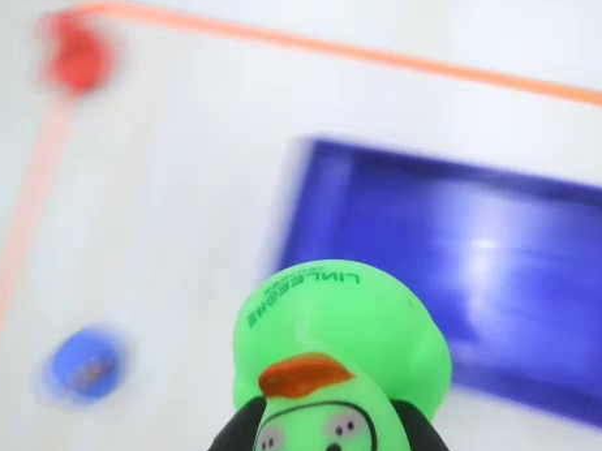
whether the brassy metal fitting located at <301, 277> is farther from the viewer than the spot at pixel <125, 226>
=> Not in frame.
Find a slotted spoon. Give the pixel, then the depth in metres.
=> No slotted spoon in view.
